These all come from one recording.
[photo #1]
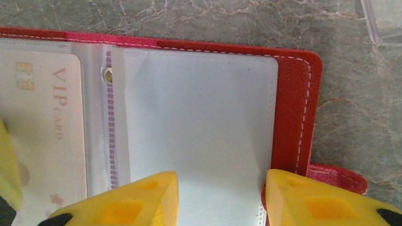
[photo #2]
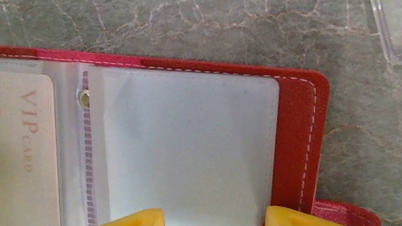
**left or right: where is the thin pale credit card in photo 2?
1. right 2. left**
2. left

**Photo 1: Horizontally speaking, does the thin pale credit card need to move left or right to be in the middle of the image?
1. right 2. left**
1. right

